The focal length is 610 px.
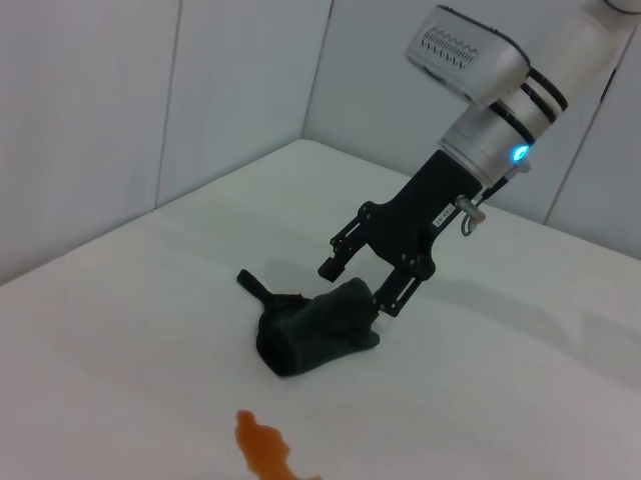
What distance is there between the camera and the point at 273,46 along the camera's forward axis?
766mm

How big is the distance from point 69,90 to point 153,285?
0.570 ft

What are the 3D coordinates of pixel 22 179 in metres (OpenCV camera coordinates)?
(-0.223, -0.049, 0.470)

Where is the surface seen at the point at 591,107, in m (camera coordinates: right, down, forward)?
(0.362, -0.178, 0.805)

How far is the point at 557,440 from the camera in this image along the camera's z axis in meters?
0.485

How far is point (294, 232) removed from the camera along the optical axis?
68.5cm

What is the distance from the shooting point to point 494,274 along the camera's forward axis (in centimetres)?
71.0

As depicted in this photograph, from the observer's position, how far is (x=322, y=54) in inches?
36.17

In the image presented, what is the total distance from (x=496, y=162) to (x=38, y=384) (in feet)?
1.169

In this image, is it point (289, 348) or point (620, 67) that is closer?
point (289, 348)

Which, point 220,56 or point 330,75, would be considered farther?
point 330,75

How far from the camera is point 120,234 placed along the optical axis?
23.43 inches

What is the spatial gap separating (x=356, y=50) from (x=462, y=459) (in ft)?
2.079

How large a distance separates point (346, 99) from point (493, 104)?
50.4 cm

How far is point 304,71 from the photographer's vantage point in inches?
35.03

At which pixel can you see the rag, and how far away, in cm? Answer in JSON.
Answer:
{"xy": [317, 329], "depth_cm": 49.8}

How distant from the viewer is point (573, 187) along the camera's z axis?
0.853m

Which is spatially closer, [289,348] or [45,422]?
[45,422]
